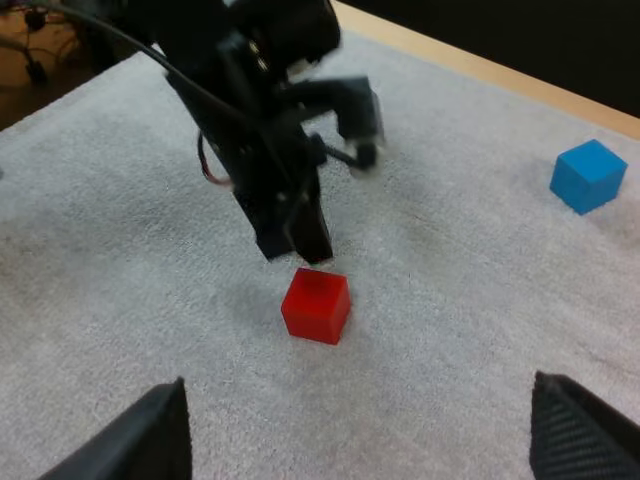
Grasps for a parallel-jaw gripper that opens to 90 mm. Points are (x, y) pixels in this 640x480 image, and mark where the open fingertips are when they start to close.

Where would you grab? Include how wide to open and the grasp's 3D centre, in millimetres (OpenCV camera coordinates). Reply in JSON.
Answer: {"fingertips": [[277, 354], [318, 268]], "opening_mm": 84, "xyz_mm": [-22, 48, 481]}

